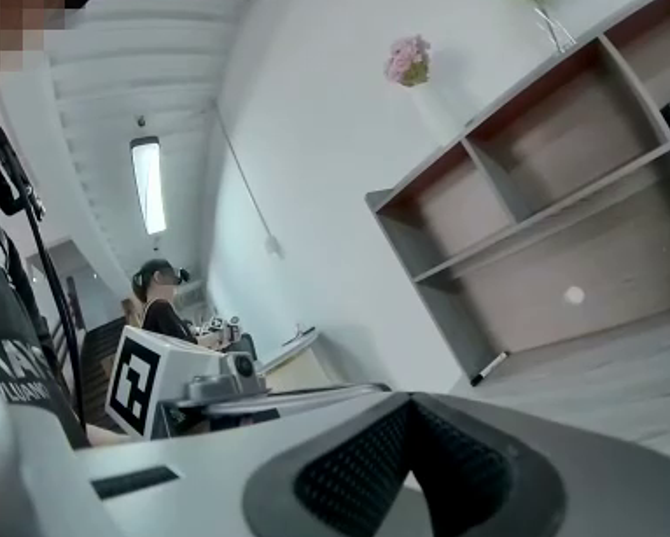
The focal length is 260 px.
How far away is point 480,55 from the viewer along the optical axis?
41.6cm

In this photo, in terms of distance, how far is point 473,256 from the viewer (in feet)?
1.90

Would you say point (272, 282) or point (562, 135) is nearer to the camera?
point (562, 135)

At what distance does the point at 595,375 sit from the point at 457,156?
54.8 centimetres

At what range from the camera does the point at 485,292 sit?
1.916 ft

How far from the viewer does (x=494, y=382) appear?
0.52 meters

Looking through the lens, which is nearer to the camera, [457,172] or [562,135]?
[562,135]

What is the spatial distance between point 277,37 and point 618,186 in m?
1.38

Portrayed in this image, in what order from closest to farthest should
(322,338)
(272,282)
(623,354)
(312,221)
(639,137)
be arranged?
1. (639,137)
2. (623,354)
3. (312,221)
4. (322,338)
5. (272,282)

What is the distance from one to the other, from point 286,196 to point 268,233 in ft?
1.11

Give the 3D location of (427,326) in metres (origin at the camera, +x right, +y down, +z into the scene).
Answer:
(0.295, 0.191, 0.810)

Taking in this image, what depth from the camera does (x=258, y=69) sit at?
46.61 inches

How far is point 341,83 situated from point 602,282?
36.69 inches

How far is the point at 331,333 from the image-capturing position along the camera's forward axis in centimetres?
135.3

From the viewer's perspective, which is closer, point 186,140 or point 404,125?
point 404,125

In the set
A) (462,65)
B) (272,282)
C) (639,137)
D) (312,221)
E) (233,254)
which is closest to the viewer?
(639,137)

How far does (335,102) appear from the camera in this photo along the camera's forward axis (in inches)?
32.63

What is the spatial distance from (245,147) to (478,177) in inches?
54.95

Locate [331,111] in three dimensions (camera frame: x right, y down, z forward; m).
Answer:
(-0.034, -0.543, 0.856)

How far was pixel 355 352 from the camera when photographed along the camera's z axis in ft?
4.04

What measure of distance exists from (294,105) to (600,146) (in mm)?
1070

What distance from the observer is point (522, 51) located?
344mm

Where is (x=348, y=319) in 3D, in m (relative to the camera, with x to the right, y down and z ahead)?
(0.058, 0.226, 1.177)
